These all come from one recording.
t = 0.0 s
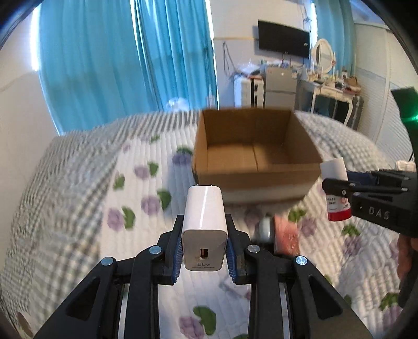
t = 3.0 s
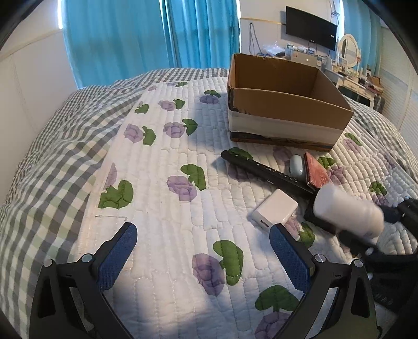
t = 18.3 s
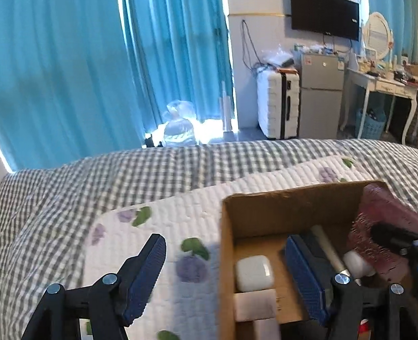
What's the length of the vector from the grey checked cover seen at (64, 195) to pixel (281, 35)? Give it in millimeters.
1946 mm.
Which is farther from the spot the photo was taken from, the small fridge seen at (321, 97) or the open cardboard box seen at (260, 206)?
The small fridge.
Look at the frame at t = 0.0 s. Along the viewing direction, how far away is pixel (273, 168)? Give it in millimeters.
211 mm.
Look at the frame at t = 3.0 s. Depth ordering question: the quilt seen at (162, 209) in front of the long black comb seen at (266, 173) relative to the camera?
Yep.
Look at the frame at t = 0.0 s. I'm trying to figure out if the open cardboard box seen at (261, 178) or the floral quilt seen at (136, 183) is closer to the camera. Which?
The open cardboard box.
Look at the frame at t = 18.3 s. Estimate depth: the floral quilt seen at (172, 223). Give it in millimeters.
324 mm.
